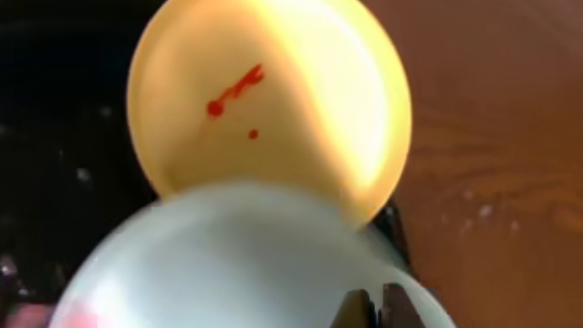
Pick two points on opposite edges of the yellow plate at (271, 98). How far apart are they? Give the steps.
Real span ≈ 18.3 cm
Opposite edges: (132, 68), (408, 105)
Span in the image = √((408 - 132)² + (105 - 68)²) = 278 px
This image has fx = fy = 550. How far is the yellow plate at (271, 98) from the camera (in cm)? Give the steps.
Depth = focal length · real span / span in the image = 550 · 18.3 / 278 = 36.2 cm
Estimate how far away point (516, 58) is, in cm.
56.8
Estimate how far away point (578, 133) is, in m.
0.593
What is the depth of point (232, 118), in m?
0.345
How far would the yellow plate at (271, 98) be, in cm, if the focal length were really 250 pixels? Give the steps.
Depth = focal length · real span / span in the image = 250 · 18.3 / 278 = 16.5 cm
